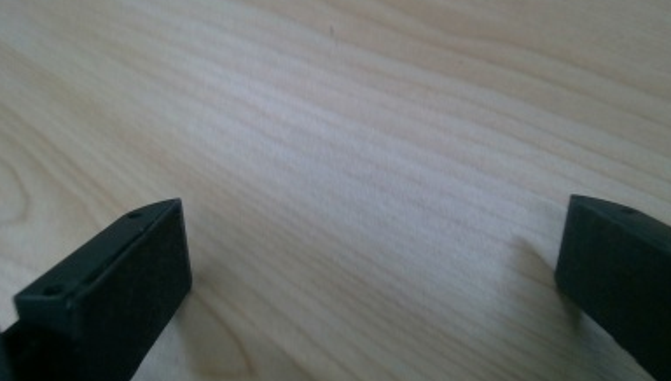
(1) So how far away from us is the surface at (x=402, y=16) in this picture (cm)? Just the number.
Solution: 13.6
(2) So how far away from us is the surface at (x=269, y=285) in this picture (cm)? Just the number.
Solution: 9.9
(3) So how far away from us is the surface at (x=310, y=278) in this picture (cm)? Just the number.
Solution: 10.0
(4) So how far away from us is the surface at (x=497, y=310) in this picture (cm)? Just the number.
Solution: 9.9
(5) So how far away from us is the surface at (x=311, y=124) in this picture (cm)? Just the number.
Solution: 11.9
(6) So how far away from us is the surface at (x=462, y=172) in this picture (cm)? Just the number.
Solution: 11.3
